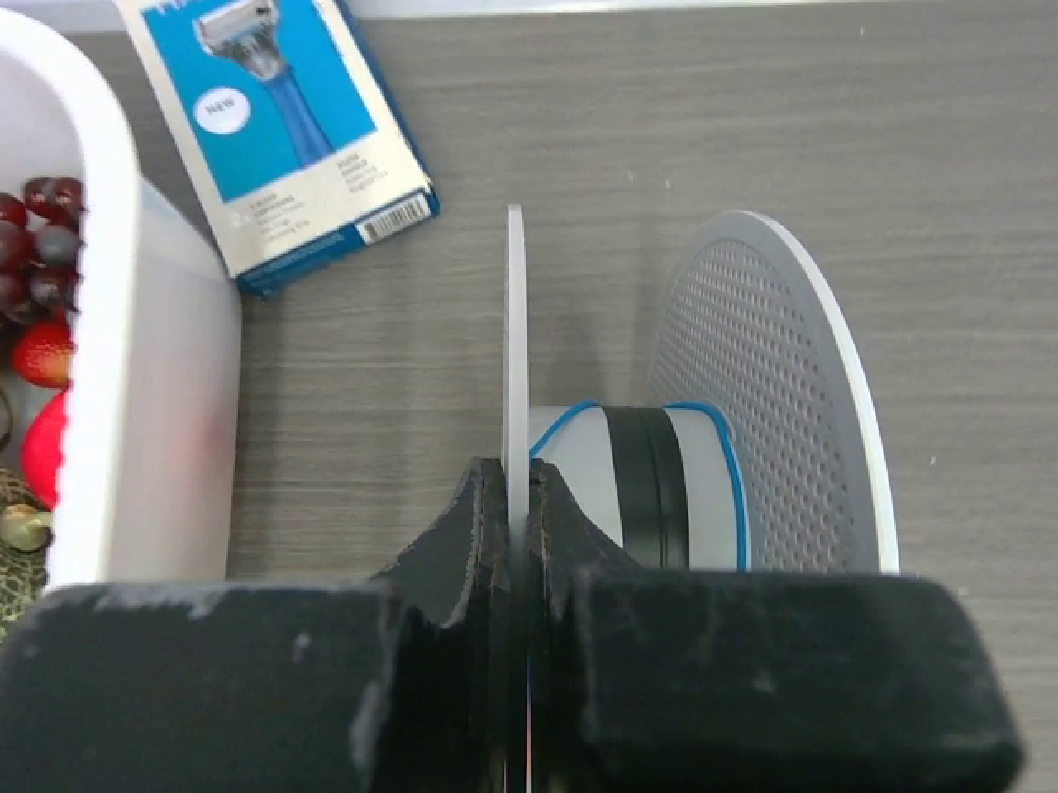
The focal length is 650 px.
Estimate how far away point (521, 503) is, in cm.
11.1
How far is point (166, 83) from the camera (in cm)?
35.2
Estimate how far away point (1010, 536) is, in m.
0.315
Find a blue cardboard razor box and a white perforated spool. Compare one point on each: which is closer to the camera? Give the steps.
Blue cardboard razor box: pixel (300, 156), depth ≈ 34.0 cm
White perforated spool: pixel (754, 339), depth ≈ 16.6 cm
Comparison: 16.6 < 34.0
Closer: white perforated spool
